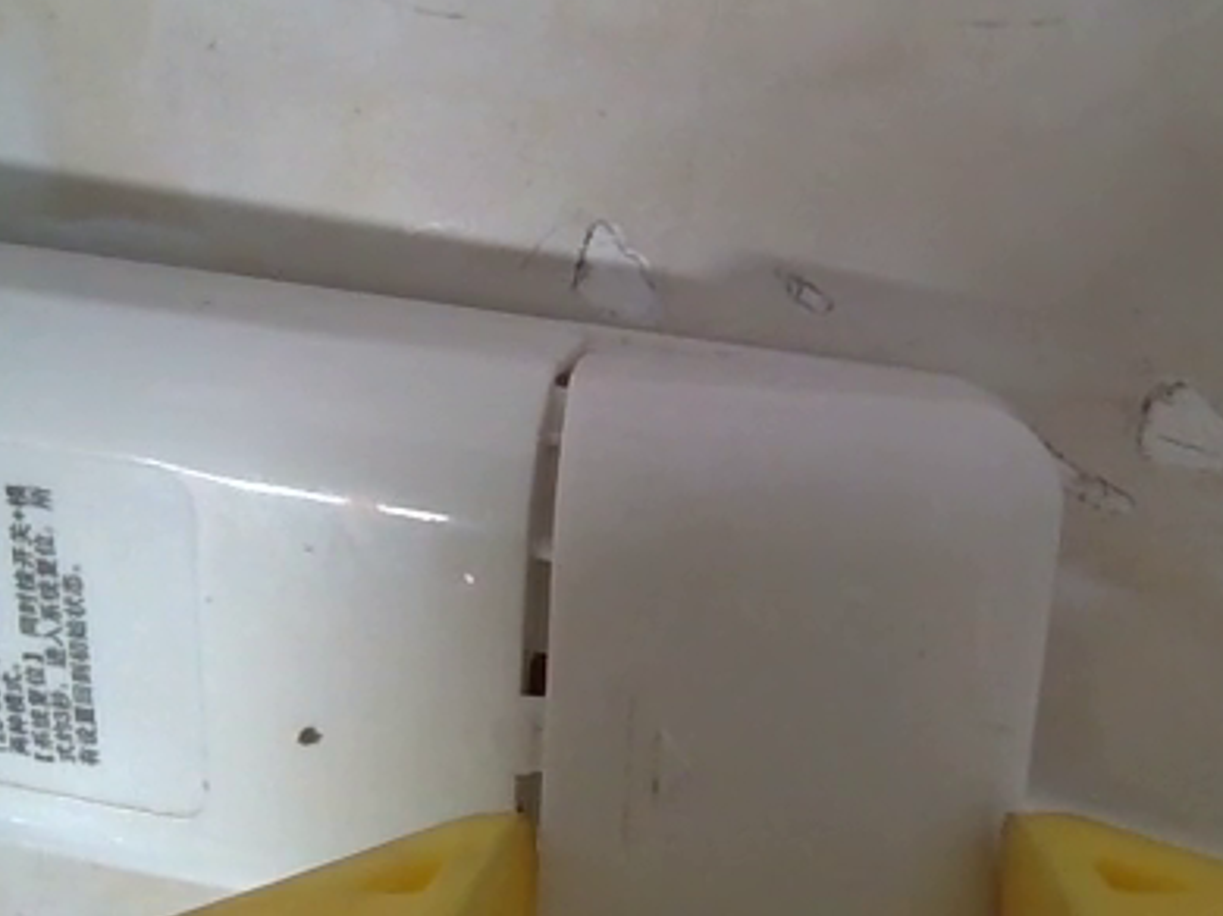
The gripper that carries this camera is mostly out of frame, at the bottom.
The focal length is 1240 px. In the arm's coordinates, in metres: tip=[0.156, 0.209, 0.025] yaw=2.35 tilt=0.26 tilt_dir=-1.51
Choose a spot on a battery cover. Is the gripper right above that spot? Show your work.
Battery cover: at (794, 679)
Where the gripper would land: (770, 874)
Gap right in the picture ~ 0.001 m
Gap up in the picture ~ 0.016 m
Picture right, in the arm's axes = (cos(yaw), sin(yaw)) = (cos(2.35), sin(2.35)) = (-0.703, 0.711)
Picture up, in the arm's axes = (-sin(yaw), cos(yaw)) = (-0.711, -0.703)
Move = gap right * picture right + gap up * picture up = 0.001 * (-0.703, 0.711) + 0.016 * (-0.711, -0.703) = (-0.012, -0.011) m
Target = tip + move = (0.156, 0.209) + (-0.012, -0.011) = (0.144, 0.198) m
Distance to move = sqrt((-0.012)**2 + (-0.011)**2) = 0.016 m
Lined up (within 0.02 m)? 0.016 < 0.02, so yes
